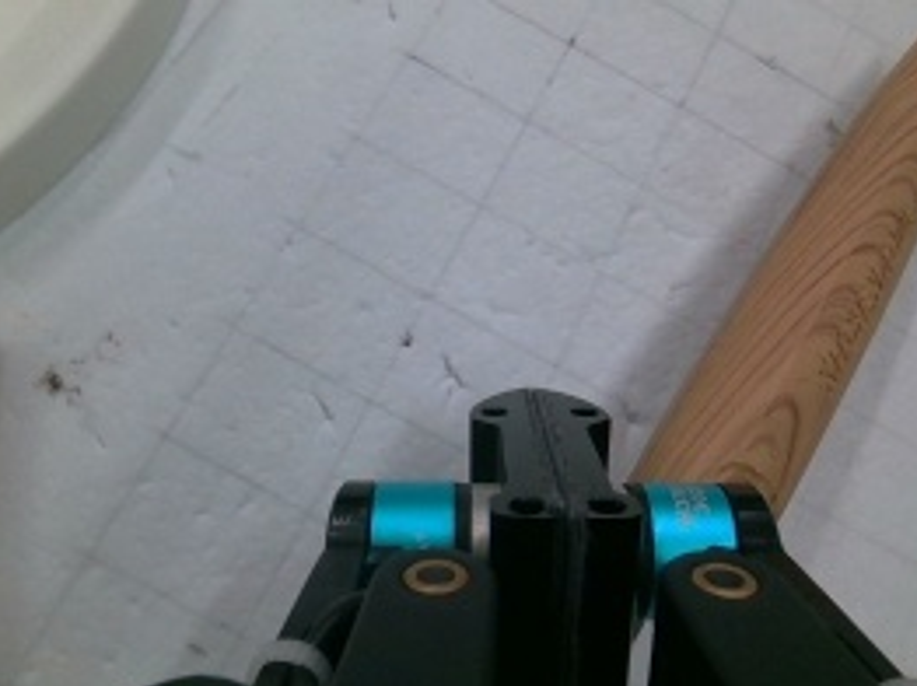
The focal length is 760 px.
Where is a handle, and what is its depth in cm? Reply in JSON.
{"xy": [820, 299], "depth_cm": 11.9}
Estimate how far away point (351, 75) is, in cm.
13.1
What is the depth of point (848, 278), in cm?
12.1
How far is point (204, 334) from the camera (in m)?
0.12
